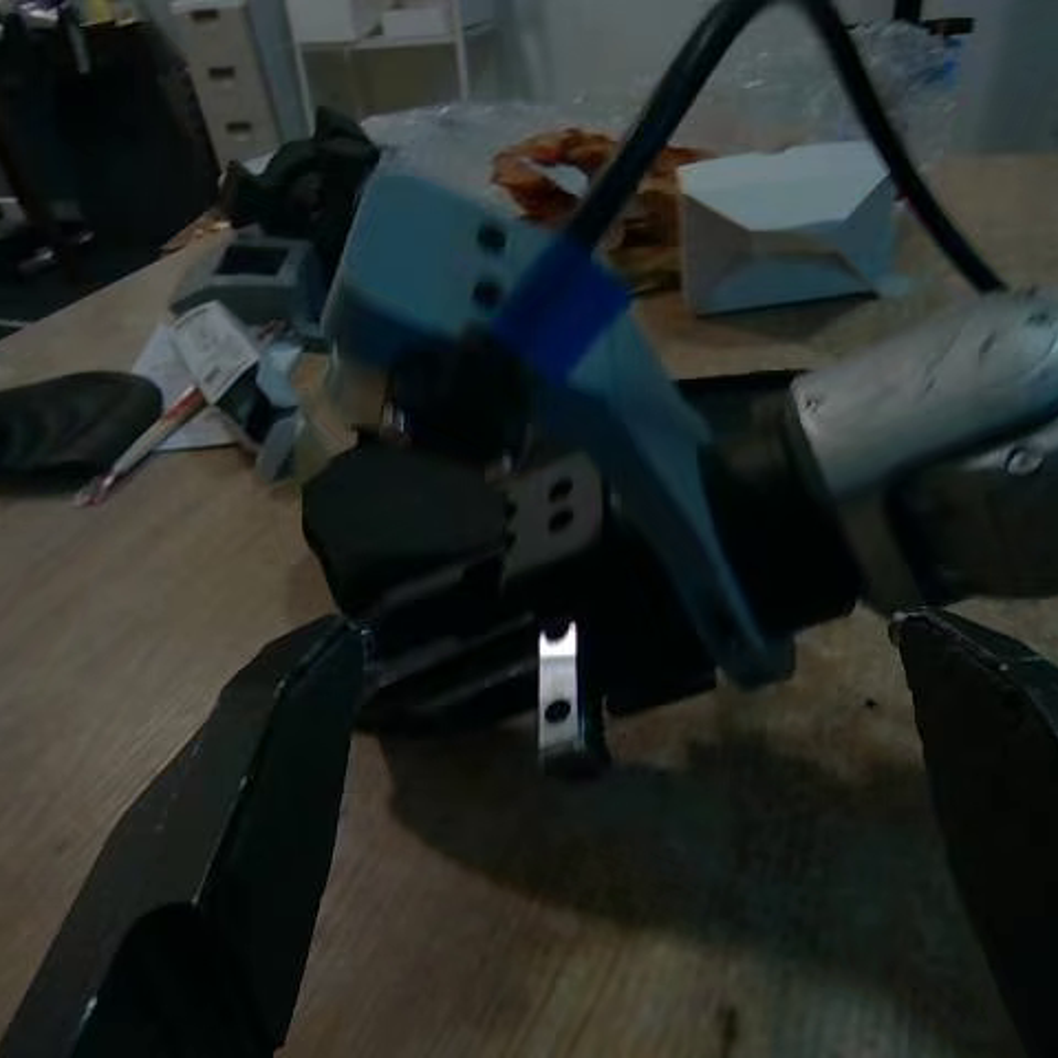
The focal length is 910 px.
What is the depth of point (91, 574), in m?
0.33
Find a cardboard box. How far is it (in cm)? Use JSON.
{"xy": [792, 225], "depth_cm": 42.9}
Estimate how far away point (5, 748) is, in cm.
25.8
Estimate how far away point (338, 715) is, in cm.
9.4
